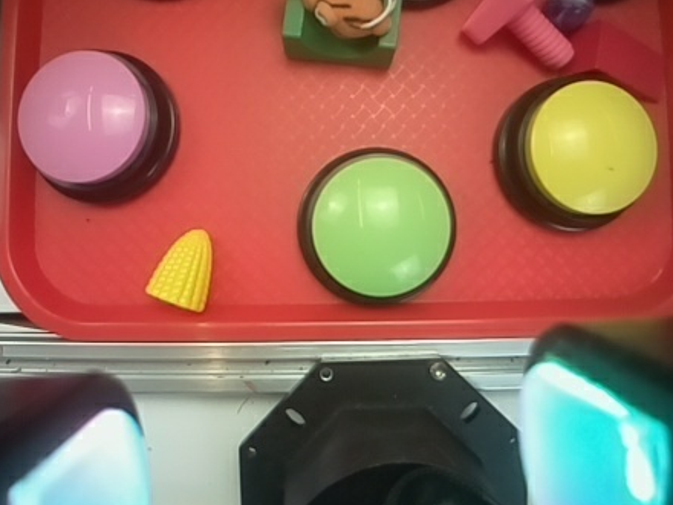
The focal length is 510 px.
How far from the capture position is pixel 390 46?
255mm

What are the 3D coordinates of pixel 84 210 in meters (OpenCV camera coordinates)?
(-0.144, -0.024, 0.284)

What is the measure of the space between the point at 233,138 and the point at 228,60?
46 millimetres

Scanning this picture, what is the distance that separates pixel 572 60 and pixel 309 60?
0.152 metres

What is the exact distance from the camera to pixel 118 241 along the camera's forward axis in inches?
11.23

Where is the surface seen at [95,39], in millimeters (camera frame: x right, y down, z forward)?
(-142, -125, 285)

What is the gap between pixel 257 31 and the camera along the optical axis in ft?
0.939

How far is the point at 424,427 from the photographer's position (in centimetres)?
24.3

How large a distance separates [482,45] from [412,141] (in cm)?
7.1

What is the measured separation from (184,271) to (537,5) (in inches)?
9.83

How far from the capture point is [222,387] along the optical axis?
283 mm

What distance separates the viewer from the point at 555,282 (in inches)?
11.39

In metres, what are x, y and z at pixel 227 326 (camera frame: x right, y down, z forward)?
(-0.059, 0.040, 0.276)

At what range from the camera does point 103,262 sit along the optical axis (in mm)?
285

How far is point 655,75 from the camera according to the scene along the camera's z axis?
28.6 centimetres

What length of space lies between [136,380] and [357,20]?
0.224 meters

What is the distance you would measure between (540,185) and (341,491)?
17.5 centimetres

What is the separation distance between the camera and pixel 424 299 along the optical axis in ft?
0.946
